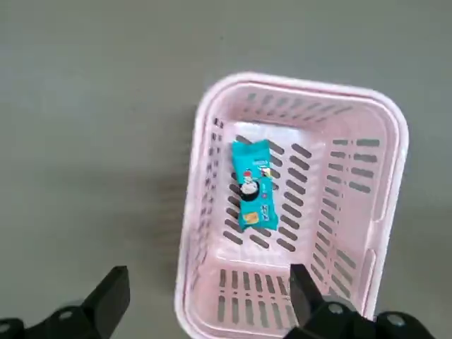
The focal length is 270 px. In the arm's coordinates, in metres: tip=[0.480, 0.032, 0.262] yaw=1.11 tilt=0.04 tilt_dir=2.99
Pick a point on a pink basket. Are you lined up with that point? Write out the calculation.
Pink basket: at (337, 138)
Where the gripper would land: (223, 193)
Gap right in the image ~ 0.155 m
Gap up in the image ~ 0.079 m
Image right, in the arm's axes = (cos(yaw), sin(yaw)) = (cos(1.11), sin(1.11)) = (0.445, 0.896)
Image up, in the arm's axes = (-sin(yaw), cos(yaw)) = (-0.896, 0.445)
Move = gap right * image right + gap up * image up = 0.155 * (0.445, 0.896) + 0.079 * (-0.896, 0.445) = (-0.002, 0.174) m
New position = tip + move = (0.480, 0.032) + (-0.002, 0.174) = (0.478, 0.206) m
Length of the move = sqrt((-0.002)**2 + 0.174**2) = 0.174 m
Lined up (within 0.02 m)? 0.174 >= 0.02, so no
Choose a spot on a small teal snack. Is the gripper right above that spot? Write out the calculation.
Small teal snack: at (250, 158)
Where the gripper would land: (223, 193)
Gap right in the image ~ 0.038 m
Gap up in the image ~ 0.052 m
Image right, in the arm's axes = (cos(yaw), sin(yaw)) = (cos(1.11), sin(1.11)) = (0.445, 0.896)
Image up, in the arm's axes = (-sin(yaw), cos(yaw)) = (-0.896, 0.445)
Move = gap right * image right + gap up * image up = 0.038 * (0.445, 0.896) + 0.052 * (-0.896, 0.445) = (-0.030, 0.057) m
New position = tip + move = (0.480, 0.032) + (-0.030, 0.057) = (0.450, 0.089) m
Length of the move = sqrt((-0.030)**2 + 0.057**2) = 0.064 m
Lined up (within 0.02 m)? 0.064 >= 0.02, so no
